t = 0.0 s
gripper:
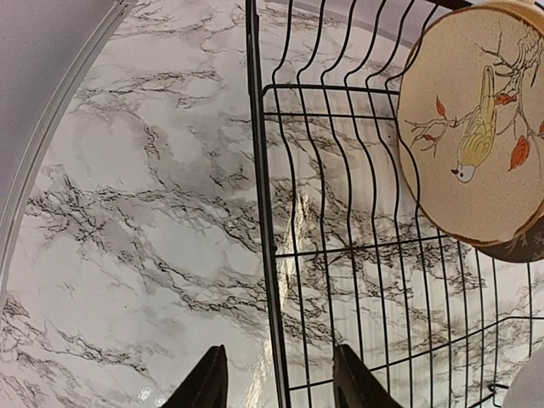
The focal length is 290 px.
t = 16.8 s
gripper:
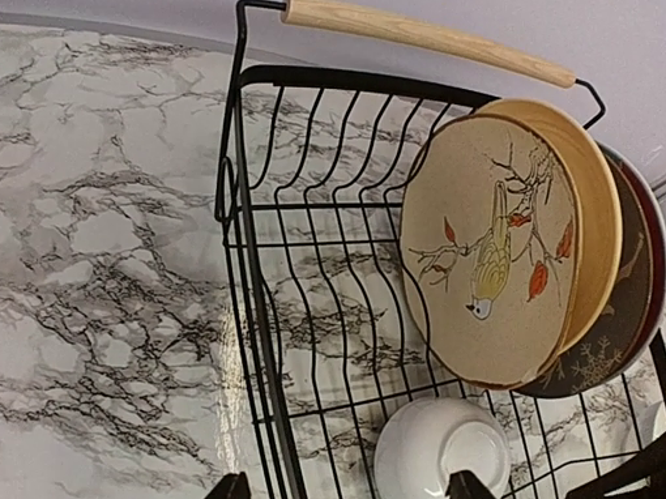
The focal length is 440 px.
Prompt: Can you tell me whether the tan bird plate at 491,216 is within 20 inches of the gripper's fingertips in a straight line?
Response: Yes

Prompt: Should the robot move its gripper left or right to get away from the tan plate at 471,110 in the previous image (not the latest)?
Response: Left

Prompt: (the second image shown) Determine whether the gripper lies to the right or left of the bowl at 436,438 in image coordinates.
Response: Left

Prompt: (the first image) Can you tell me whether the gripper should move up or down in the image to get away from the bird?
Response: Down

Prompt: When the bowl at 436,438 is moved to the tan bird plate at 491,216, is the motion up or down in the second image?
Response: Up

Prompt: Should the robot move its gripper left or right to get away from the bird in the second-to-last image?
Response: Left

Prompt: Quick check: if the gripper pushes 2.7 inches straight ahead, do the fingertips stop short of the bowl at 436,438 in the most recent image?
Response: Yes

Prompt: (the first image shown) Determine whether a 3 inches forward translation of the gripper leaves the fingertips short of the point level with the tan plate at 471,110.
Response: Yes

